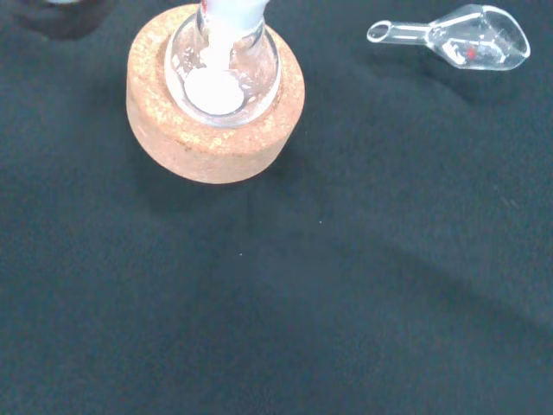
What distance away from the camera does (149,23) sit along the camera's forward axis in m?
0.230

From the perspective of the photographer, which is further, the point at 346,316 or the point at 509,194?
the point at 509,194

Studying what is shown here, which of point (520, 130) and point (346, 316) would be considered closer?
point (346, 316)

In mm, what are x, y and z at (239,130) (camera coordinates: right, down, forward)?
(-17, -33, 223)

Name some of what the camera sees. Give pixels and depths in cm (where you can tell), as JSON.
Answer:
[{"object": "cork ring", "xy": [217, 130]}, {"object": "small clear glass scoop", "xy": [458, 39]}, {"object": "small round-bottom flask", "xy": [223, 71], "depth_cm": 21.7}]

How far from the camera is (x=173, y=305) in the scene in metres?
0.216

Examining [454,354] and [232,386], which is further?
[454,354]

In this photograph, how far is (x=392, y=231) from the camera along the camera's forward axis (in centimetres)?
26.1

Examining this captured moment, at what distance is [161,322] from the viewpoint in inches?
8.37

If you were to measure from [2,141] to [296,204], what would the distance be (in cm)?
13.0

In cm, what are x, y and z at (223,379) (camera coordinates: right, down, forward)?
(-2.2, 6.8, 21.1)

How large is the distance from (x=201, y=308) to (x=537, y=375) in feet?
0.538

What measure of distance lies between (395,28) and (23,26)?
190 millimetres

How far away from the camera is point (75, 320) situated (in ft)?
0.669

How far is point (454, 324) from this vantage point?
0.825ft

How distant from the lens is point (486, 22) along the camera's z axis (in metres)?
0.302

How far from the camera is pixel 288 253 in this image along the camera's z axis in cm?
24.0
